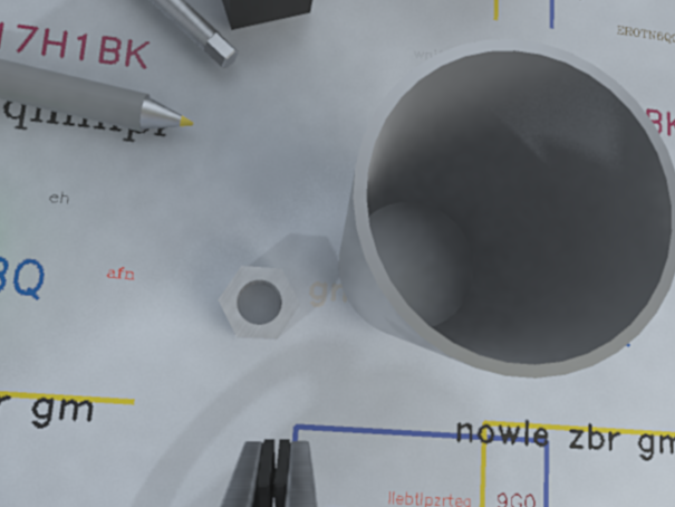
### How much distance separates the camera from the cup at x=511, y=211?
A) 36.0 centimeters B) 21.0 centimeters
B

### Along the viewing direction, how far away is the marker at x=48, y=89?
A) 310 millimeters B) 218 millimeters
B

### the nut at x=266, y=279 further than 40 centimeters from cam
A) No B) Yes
A

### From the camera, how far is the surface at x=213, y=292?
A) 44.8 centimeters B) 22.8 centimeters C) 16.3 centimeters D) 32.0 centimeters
B

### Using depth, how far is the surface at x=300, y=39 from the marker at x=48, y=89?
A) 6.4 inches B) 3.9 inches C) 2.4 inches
B

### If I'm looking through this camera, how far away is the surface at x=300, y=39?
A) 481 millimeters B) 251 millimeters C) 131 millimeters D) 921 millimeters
B

